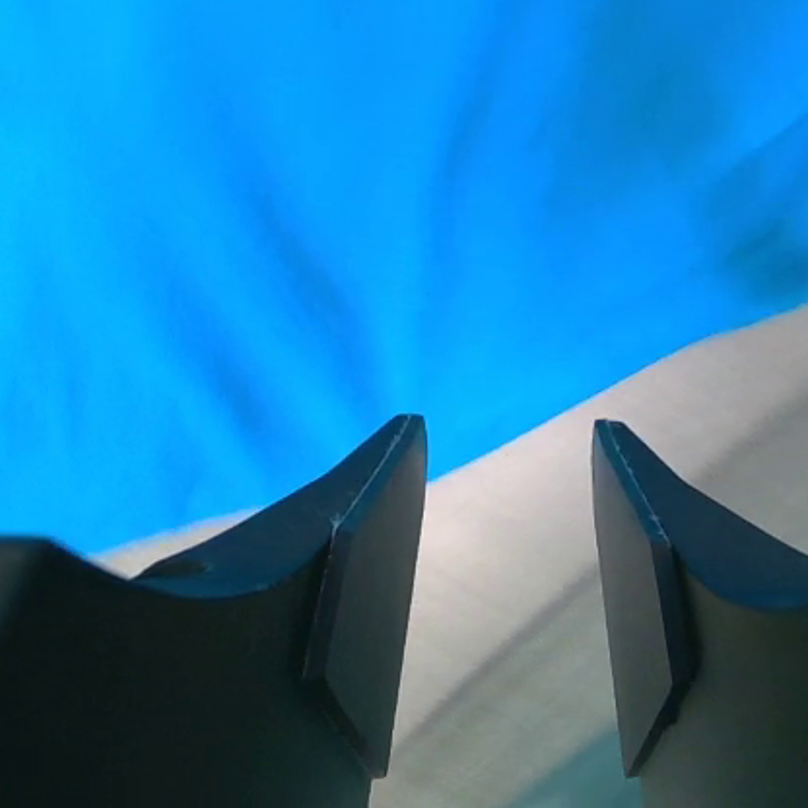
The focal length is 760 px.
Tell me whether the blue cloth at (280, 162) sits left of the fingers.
Yes.

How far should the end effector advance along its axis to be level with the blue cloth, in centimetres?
Close to 7.8 centimetres.

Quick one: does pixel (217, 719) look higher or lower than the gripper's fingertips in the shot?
In the shot, pixel (217, 719) appears lower than the gripper's fingertips.

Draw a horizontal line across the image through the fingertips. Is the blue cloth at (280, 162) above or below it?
In the image, the blue cloth at (280, 162) is above the fingertips.

